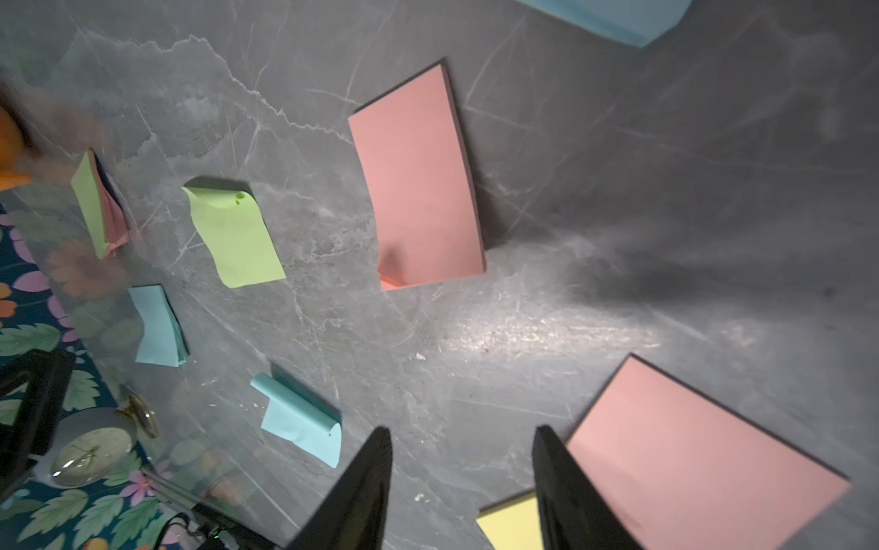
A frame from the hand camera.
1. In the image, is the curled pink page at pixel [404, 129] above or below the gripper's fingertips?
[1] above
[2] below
[1] above
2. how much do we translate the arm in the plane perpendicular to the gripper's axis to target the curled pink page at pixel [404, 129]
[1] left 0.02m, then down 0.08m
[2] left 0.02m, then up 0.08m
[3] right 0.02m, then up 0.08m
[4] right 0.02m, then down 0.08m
[2] left 0.02m, then up 0.08m
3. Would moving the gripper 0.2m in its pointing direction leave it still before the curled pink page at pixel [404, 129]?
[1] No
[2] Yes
[1] No
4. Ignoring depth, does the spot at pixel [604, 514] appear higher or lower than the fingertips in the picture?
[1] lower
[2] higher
[1] lower
